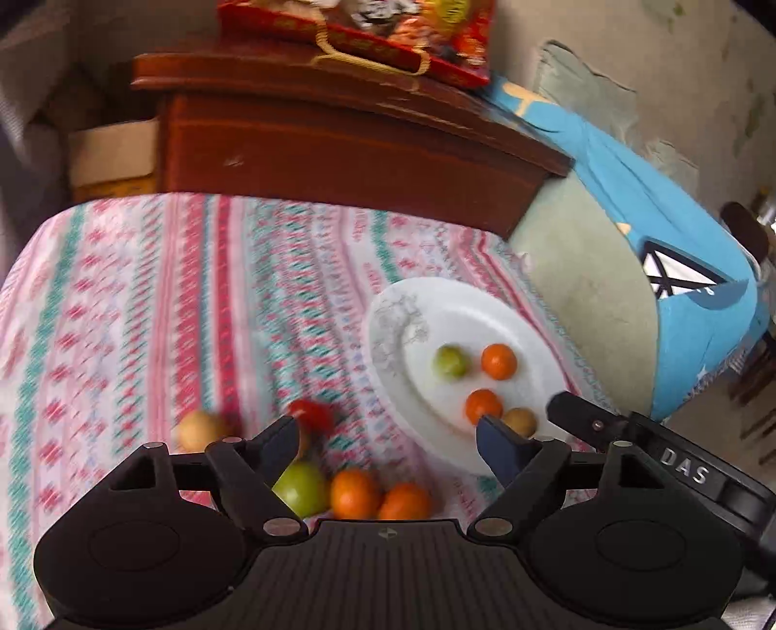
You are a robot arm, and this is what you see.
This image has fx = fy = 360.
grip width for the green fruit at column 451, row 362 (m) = 0.030
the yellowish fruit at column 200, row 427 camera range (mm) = 173
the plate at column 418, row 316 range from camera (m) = 0.321
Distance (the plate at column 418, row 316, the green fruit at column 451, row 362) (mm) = 57
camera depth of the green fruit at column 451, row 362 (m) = 0.286
